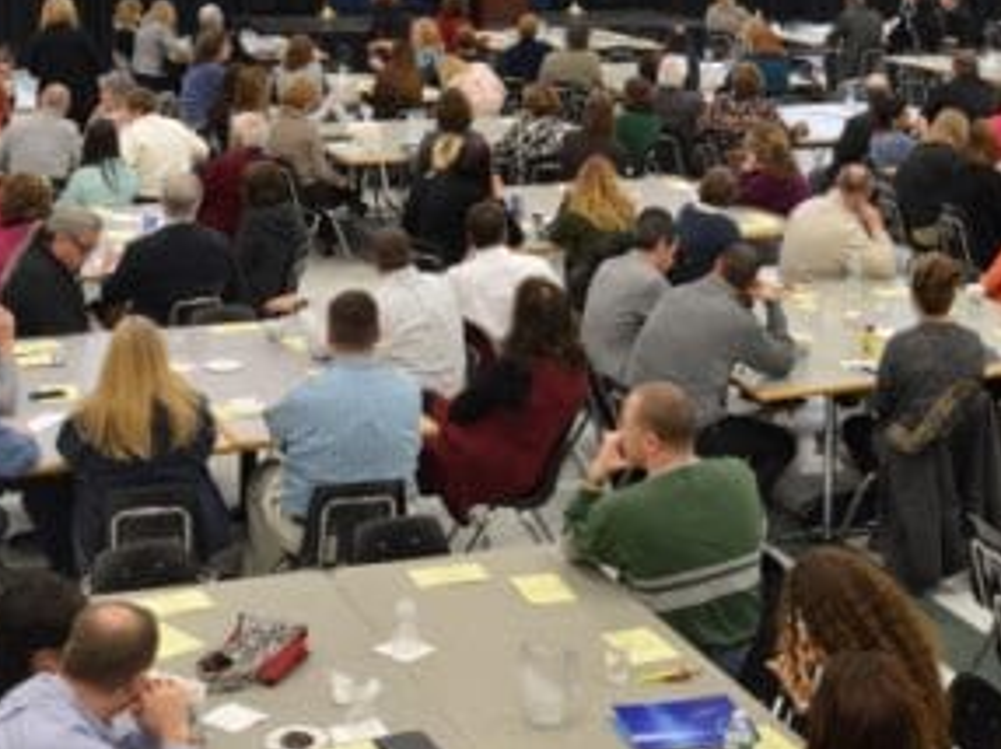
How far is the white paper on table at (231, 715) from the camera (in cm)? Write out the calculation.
Opposite edges: (203, 717), (267, 717)
True span ~ 15.0 cm
Span in pixels = 267 - 203 = 64 px
Focal length ~ 2010 px
Depth = focal length * true span / span in pixels = 2010 * 15.0 / 64 = 471.1 cm
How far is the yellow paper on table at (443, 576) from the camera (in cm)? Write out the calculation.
Opposite edges: (409, 579), (487, 569)
True span ~ 22.1 cm
Span in pixels = sqrt((487 - 409)**2 + (579 - 569)**2) = 79 px
Depth = focal length * true span / span in pixels = 2010 * 22.1 / 79 = 562.3 cm
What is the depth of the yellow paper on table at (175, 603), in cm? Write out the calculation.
Opposite edges: (142, 604), (208, 592)
True span ~ 18.1 cm
Span in pixels = sqrt((208 - 142)**2 + (604 - 592)**2) = 67 px
Depth = focal length * true span / span in pixels = 2010 * 18.1 / 67 = 543.0 cm
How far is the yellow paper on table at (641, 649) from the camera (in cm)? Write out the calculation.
Opposite edges: (601, 637), (681, 655)
True span ~ 21.1 cm
Span in pixels = sqrt((681 - 601)**2 + (655 - 637)**2) = 82 px
Depth = focal length * true span / span in pixels = 2010 * 21.1 / 82 = 517.2 cm
